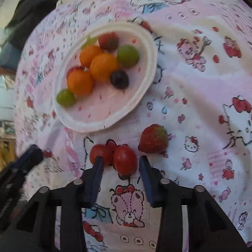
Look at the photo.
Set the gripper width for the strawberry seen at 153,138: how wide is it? 2.9 cm
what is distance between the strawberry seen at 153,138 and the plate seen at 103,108 9.2 cm
